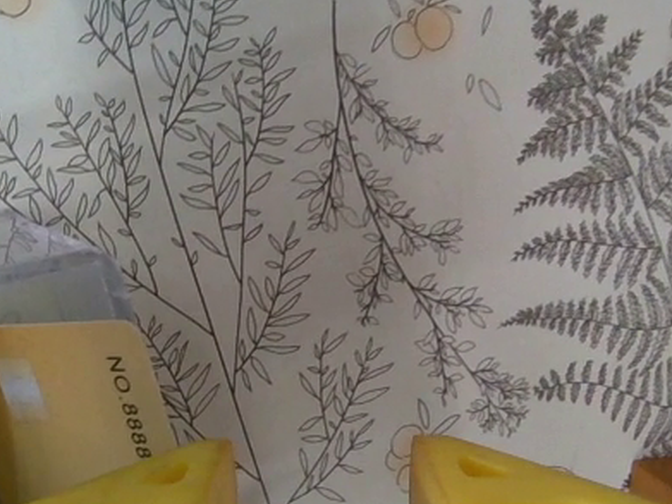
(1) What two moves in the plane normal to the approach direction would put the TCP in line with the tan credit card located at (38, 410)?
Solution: left 4.3cm and up 0.2cm
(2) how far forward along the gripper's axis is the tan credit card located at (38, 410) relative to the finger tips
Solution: 1.0cm
